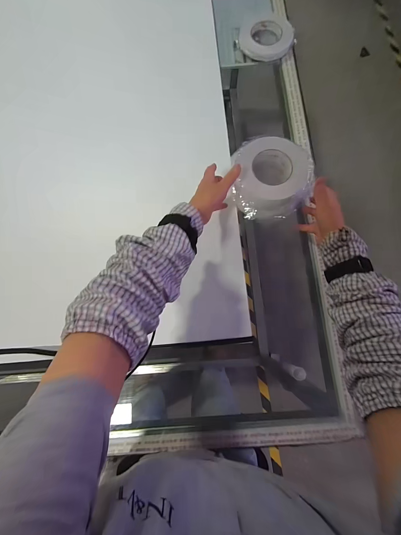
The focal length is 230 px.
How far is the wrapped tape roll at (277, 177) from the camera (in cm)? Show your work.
Edge pixels: (232, 185), (314, 185)
Actual size ≈ 16.6 cm
Size in pixels = 314 - 232 = 82 px
Depth = focal length · actual size / size in pixels = 230 · 16.6 / 82 = 46.6 cm
